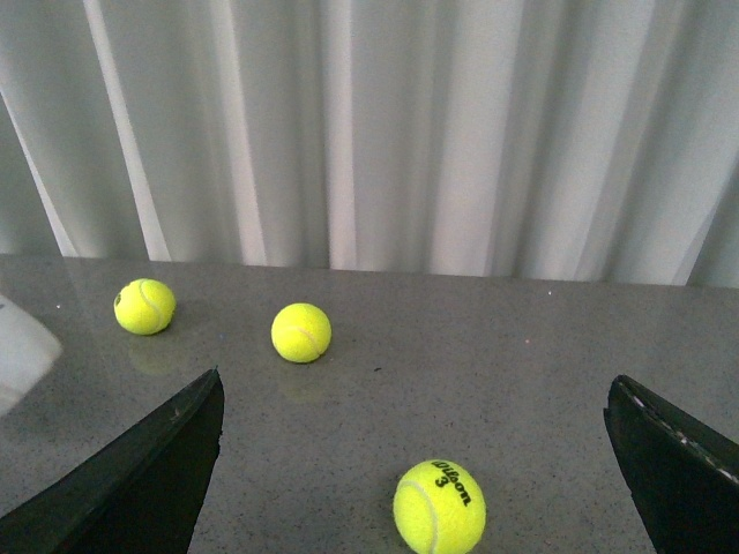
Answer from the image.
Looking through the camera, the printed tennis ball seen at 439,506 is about 304 mm away.
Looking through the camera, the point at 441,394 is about 491 mm away.
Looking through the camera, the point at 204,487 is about 91 mm away.
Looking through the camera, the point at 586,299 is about 672 mm away.
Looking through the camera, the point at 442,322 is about 608 mm away.
